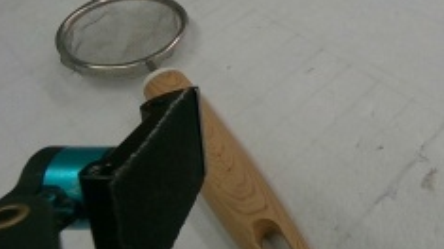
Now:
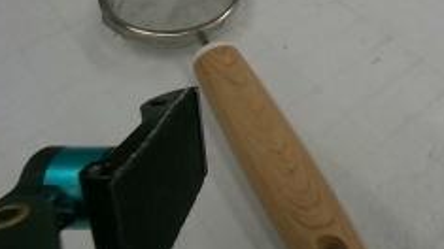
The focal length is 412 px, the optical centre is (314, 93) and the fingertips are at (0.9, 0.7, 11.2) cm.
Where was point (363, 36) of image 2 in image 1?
[299, 50]
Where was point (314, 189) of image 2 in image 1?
[250, 182]
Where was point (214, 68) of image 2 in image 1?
[160, 91]
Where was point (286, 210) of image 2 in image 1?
[225, 202]
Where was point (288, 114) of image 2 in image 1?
[232, 124]
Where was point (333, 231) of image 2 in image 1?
[266, 214]
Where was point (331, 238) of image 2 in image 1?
[266, 221]
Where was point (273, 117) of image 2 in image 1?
[213, 127]
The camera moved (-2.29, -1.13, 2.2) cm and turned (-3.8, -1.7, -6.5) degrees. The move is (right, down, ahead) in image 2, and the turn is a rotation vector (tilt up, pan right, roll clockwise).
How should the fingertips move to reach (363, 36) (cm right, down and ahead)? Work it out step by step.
Match in image 1: (299, 50)
Lens distortion: small
With the camera's turn undone = (299, 50) rotated by (3.8, 1.7, 6.5) degrees = (318, 21)
Shift in x = 318 - 363 = -45 px
Pixels from centre = 318 - 314 = 4 px
Depth = (focal length × move right - pixels from centre × move ahead) / shift = (412 × (-2.29) - 4 × 2.2) / (-45) = (-943.48 - 8.8) / (-45) = -952.28 / (-45) = 21.2 cm
Right of the camera = (x - centre x) × depth / focal length = (363 - 314) × 21.2 / 412 = 2.5 cm
Down from the camera = (y - centre y) × depth / focal length = (36 - 93) × 21.2 / 412 = -2.9 cm
Offset = (right, down, depth) - fingertips = (2.5, -2.9, 21.2) - (0.9, 0.7, 11.2) = (1.6, -3.6, 10.0) cm
Between the fingers? no
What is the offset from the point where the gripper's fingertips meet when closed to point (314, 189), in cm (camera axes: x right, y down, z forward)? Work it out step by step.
Match in image 1: (250, 182)
Lens distortion: small
With the camera's turn undone = (250, 182) rotated by (3.8, 1.7, 6.5) degrees = (255, 147)
Shift in x = 255 - 314 = -59 px
Pixels from centre = 255 - 314 = -59 px
Depth = (focal length × move right - pixels from centre × move ahead) / shift = (412 × (-2.29) - (-59) × 2.2) / (-59) = (-943.48 - (-129.8)) / (-59) = -813.68 / (-59) = 13.8 cm
Right of the camera = (x - centre x) × depth / focal length = (314 - 314) × 13.8 / 412 = 0.0 cm
Down from the camera = (y - centre y) × depth / focal length = (189 - 93) × 13.8 / 412 = 3.2 cm
Offset = (right, down, depth) - fingertips = (0.0, 3.2, 13.8) - (0.9, 0.7, 11.2) = (-0.9, 2.5, 2.6) cm
Between the fingers? no
